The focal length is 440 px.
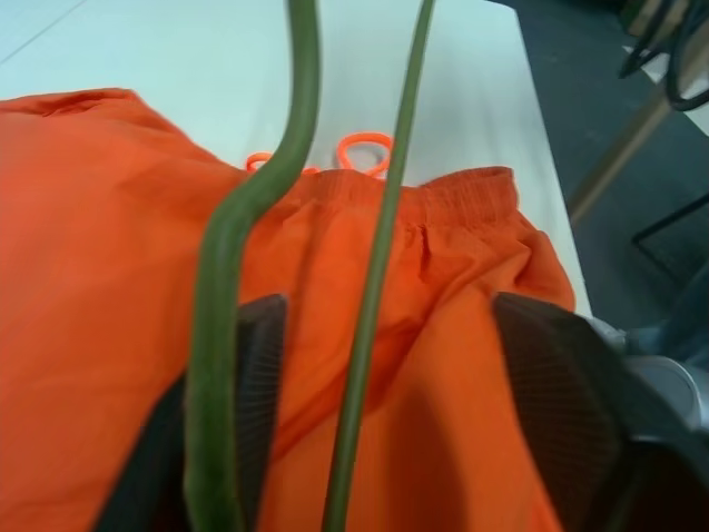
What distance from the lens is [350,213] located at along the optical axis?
0.214m

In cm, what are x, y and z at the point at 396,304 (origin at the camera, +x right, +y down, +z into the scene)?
(1.8, 1.6, 18.6)

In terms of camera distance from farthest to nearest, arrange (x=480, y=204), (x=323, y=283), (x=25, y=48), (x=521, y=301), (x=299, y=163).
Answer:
(x=25, y=48)
(x=480, y=204)
(x=323, y=283)
(x=521, y=301)
(x=299, y=163)

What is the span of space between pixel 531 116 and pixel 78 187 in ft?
1.063

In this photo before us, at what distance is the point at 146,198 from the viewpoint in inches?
6.96

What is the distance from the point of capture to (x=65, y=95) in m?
0.213

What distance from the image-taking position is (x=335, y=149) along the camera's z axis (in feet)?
0.932

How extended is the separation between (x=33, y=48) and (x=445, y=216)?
12.13 inches

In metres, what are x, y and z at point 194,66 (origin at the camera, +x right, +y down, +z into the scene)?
(-0.117, -0.147, 0.320)

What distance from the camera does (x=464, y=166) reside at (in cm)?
29.7

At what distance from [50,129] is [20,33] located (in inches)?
8.03

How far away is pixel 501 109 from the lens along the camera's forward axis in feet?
1.155

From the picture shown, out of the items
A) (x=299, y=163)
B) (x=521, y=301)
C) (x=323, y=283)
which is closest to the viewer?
(x=299, y=163)

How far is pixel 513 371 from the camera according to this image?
92 mm

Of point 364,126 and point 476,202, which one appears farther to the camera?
point 364,126

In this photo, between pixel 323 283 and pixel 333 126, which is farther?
pixel 333 126

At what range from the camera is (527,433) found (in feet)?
0.280

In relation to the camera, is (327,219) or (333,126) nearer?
(327,219)

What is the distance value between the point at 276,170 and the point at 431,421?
0.305 feet

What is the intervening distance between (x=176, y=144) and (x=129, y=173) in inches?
1.30

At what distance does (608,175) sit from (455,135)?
19.61 inches

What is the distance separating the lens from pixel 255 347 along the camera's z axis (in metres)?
0.077

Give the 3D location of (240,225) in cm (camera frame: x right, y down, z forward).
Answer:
(-1.6, -0.6, 6.3)
